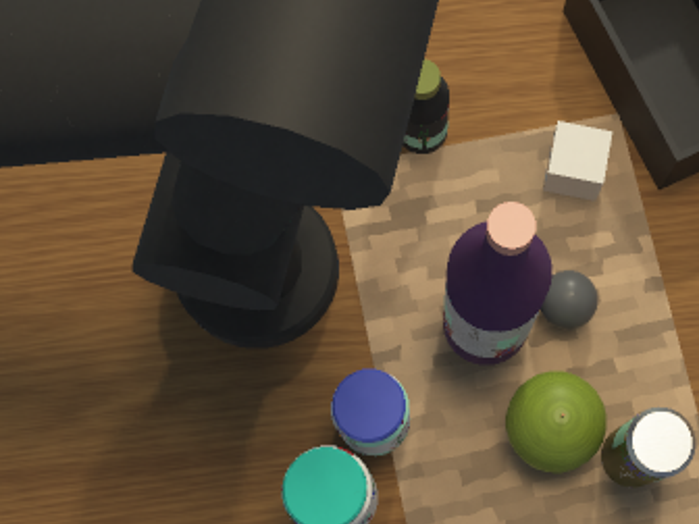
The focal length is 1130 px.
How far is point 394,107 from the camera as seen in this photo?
0.49 metres

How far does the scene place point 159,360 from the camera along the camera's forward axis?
0.99 metres

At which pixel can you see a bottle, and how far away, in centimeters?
[496, 285], 76.2 centimeters

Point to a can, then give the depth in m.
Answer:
(648,448), 0.816 m

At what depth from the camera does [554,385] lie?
895mm

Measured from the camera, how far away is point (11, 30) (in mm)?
523

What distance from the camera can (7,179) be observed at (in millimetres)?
1045

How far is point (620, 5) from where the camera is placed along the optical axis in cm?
105.0

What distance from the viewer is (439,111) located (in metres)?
0.94

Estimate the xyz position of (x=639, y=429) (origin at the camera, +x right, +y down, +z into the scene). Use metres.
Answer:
(0.216, 0.125, 0.819)

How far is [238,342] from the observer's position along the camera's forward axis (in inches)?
38.00
